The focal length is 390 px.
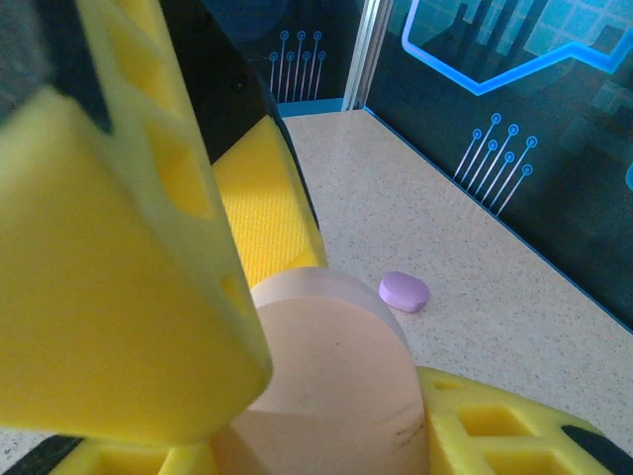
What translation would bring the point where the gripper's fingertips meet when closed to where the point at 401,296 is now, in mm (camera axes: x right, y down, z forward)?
(96, 30, 363)

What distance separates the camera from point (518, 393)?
416 millimetres

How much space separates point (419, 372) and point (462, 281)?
476 mm

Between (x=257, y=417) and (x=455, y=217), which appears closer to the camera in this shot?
(x=257, y=417)

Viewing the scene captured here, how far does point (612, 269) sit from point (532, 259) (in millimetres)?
100

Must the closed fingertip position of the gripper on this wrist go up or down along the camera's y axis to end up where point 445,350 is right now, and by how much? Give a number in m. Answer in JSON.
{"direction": "down", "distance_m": 0.090}

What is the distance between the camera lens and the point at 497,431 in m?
0.064

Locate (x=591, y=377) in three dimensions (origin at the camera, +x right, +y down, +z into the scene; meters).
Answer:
(0.321, 0.159, 0.449)

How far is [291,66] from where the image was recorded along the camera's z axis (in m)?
0.790

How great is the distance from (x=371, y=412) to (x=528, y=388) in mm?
444

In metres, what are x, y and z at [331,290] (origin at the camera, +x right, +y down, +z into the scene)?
(0.002, 0.009, 0.070)

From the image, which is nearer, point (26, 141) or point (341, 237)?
point (26, 141)

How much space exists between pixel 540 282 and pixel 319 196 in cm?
34.6

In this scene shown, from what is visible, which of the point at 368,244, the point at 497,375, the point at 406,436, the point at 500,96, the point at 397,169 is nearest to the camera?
the point at 406,436

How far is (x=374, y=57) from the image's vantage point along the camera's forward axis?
83.1cm

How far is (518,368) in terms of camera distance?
440 mm

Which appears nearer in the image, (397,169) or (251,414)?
(251,414)

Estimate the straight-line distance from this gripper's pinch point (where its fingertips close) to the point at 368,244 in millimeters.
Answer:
457

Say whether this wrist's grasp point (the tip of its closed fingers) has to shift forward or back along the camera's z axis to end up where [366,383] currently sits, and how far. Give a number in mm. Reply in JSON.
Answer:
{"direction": "back", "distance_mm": 29}

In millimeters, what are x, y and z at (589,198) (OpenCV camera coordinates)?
(385, -61, 542)

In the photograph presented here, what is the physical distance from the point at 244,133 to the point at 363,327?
0.068 meters

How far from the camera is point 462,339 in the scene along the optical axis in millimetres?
454

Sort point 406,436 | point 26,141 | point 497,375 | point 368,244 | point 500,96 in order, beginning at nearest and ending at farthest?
point 26,141
point 406,436
point 497,375
point 368,244
point 500,96

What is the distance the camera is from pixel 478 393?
73 mm

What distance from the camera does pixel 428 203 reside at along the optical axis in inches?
25.38

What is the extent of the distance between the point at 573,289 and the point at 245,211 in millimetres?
596

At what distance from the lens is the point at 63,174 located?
2.8 cm
